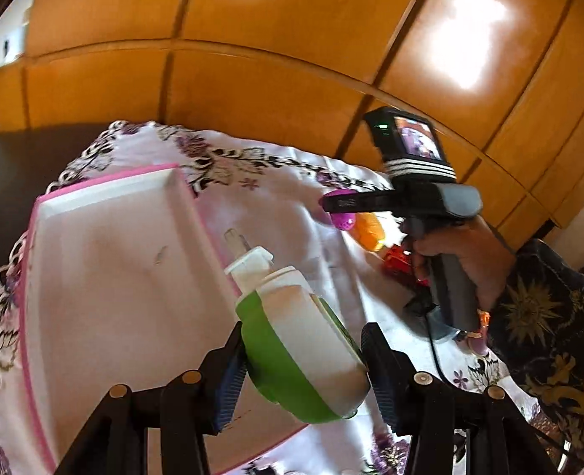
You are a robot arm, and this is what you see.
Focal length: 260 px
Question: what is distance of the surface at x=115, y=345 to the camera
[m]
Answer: 0.153

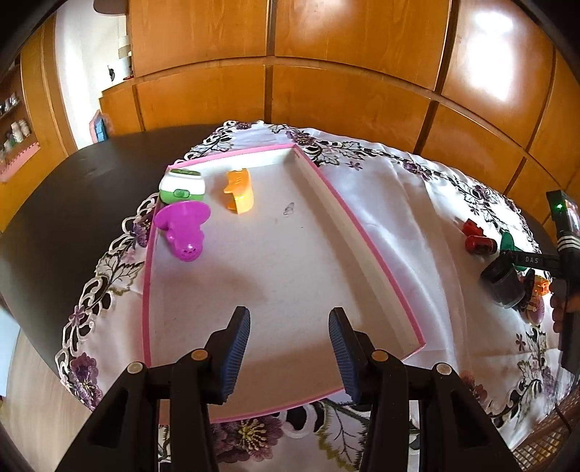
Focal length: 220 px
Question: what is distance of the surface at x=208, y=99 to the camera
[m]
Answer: 0.422

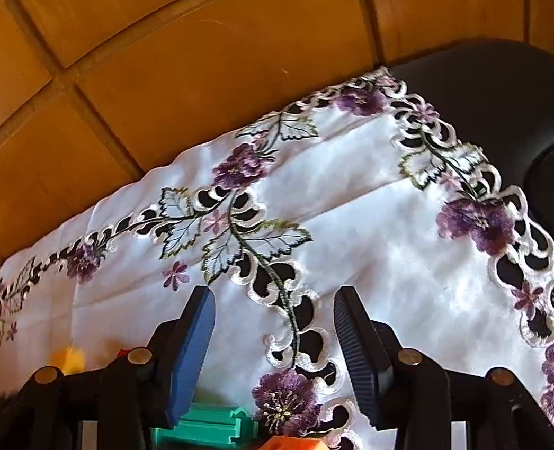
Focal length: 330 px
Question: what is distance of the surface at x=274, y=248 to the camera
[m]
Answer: 0.257

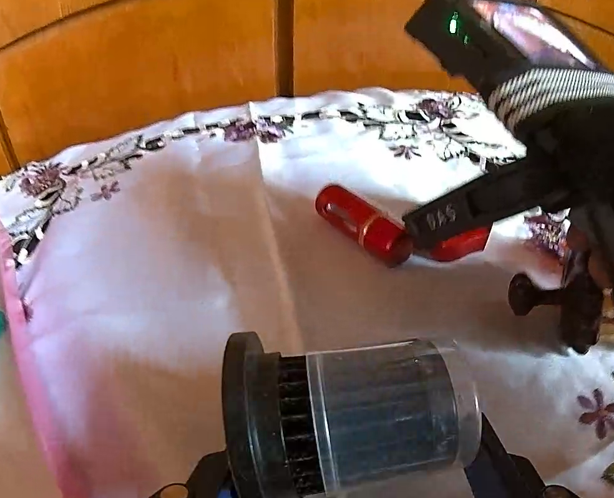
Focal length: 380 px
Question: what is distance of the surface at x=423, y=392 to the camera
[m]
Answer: 0.086

